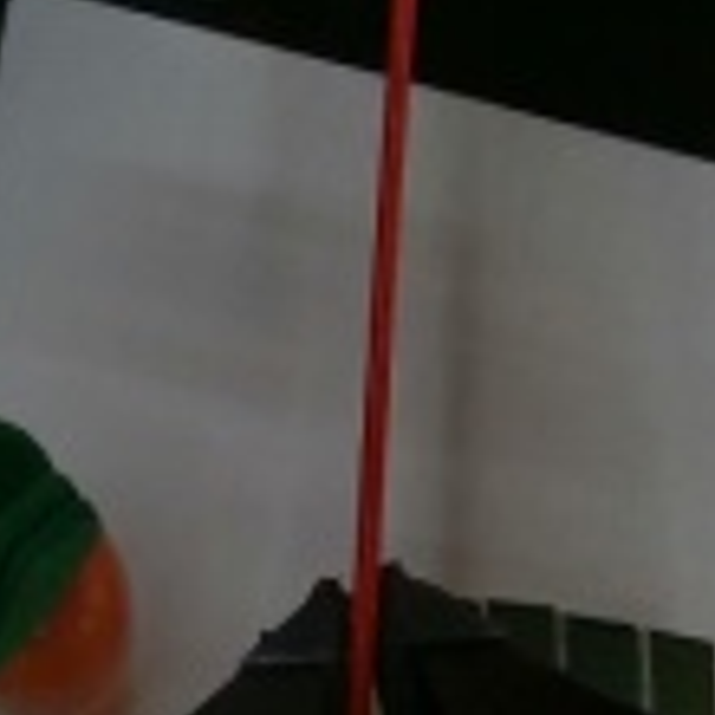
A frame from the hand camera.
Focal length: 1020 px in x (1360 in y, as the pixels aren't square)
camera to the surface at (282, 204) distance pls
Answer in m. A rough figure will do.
About 0.34 m from the camera.
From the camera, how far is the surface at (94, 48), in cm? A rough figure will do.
Maybe 35 cm.
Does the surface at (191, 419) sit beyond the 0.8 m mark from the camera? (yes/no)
No.
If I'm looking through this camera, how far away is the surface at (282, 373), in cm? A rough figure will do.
Looks like 32 cm.
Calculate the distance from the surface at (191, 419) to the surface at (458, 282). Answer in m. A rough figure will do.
Estimated: 0.10 m.
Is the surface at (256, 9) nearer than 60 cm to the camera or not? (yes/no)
Yes.
